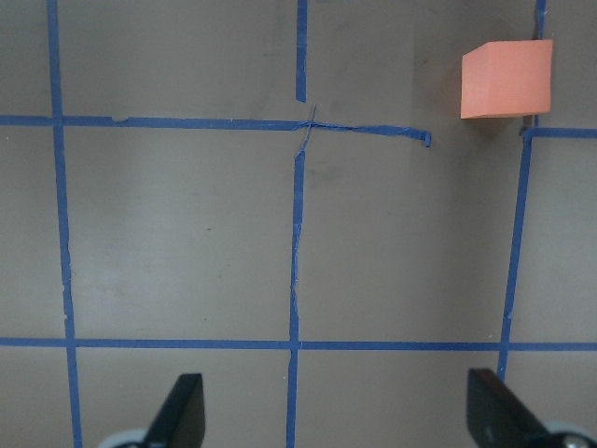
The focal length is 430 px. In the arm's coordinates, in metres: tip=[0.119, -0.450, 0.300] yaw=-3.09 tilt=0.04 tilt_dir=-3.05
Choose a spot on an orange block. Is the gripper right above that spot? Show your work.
Orange block: pixel (506, 75)
Spot straight below the gripper: (304, 250)
Error right in the picture ≈ 0.180 m
Error up in the picture ≈ 0.162 m
Picture right, in the arm's axes = (cos(yaw), sin(yaw)) = (cos(-3.09), sin(-3.09)) = (-0.999, -0.052)
Picture up, in the arm's axes = (-sin(yaw), cos(yaw)) = (0.052, -0.999)
Move = error right × picture right + error up × picture up = 0.180 × (-0.999, -0.052) + 0.162 × (0.052, -0.999) = (-0.171, -0.171) m
Goal = tip + move = (0.119, -0.450) + (-0.171, -0.171) = (-0.052, -0.621) m
Length of the move = √((-0.171)² + (-0.171)²) = 0.242 m
Lined up (within 0.02 m)? 0.242 ≥ 0.02, so no
